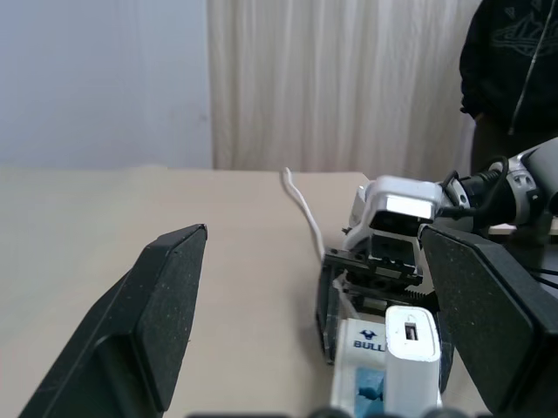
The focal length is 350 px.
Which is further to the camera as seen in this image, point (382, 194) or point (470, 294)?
point (382, 194)

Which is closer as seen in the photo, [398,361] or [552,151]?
[398,361]

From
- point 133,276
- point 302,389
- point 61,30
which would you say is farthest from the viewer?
point 61,30

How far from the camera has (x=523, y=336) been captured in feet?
0.200

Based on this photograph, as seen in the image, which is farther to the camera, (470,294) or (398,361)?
(398,361)

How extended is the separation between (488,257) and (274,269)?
0.293m

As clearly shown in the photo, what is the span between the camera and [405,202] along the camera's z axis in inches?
9.50

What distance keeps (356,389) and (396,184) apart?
5.55 inches

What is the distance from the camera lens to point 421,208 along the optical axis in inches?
9.43

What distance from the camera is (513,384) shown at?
0.210 ft

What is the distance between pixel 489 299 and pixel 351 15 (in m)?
1.707

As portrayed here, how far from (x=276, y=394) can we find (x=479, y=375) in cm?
17.2

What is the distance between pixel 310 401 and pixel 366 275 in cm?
9.3

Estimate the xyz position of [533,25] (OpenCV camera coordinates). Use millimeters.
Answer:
(761, -555, 1017)

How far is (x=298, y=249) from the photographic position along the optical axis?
403mm

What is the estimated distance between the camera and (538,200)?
0.314m

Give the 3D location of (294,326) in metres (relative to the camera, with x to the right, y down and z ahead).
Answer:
(0.012, 0.092, 0.274)

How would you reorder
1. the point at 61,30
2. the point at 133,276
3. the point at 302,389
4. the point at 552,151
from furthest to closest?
the point at 61,30 → the point at 552,151 → the point at 302,389 → the point at 133,276

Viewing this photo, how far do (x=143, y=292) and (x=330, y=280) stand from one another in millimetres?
210

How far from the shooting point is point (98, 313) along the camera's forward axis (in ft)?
0.202

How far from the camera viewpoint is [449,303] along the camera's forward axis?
0.285ft

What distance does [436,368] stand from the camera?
14.8cm

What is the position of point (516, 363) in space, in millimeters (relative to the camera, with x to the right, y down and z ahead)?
(44, 28, 63)
